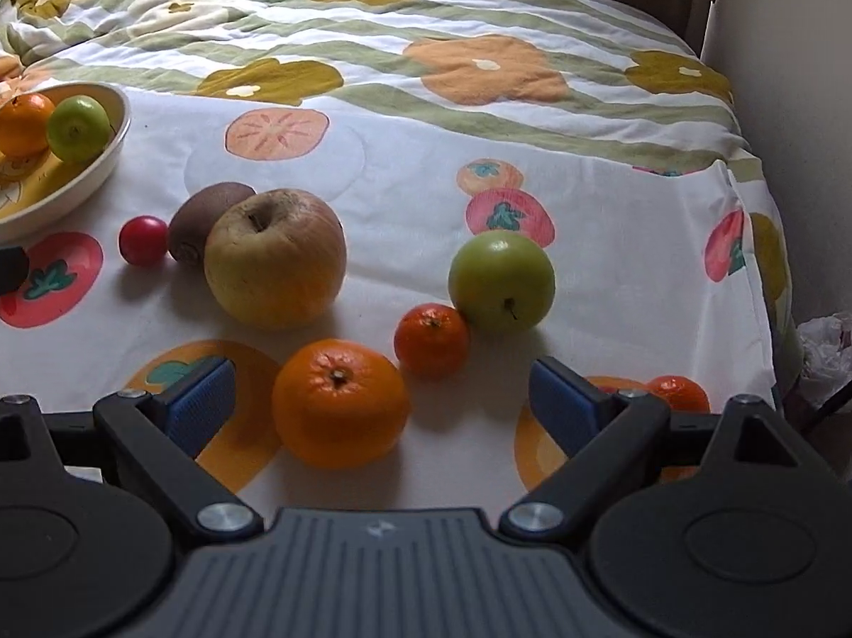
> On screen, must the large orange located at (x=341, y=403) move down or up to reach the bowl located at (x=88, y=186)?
up
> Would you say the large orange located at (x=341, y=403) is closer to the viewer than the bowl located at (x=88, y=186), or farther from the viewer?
closer
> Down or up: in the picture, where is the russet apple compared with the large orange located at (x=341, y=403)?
up
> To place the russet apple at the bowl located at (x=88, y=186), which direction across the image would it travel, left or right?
left
